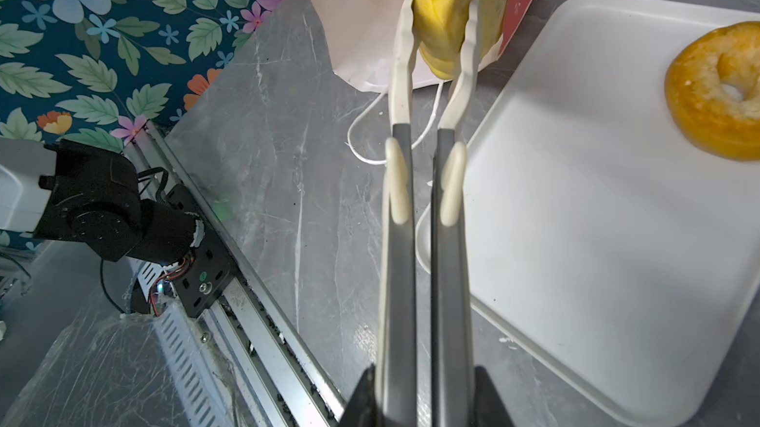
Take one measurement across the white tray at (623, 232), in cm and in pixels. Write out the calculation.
True span ≈ 31.0 cm
Edge pixels: (543, 363), (712, 7)
Span in pixels = √((712 - 543)² + (363 - 7)²) = 394 px
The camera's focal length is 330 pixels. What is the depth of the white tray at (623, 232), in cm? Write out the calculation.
Distance from the camera = focal length · true span / span in pixels = 330 · 31.0 / 394 = 26.0 cm
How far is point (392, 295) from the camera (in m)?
0.077
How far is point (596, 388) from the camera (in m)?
0.218
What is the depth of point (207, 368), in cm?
33.7
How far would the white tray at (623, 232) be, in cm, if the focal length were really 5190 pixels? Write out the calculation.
Distance from the camera = focal length · true span / span in pixels = 5190 · 31.0 / 394 = 408.4 cm
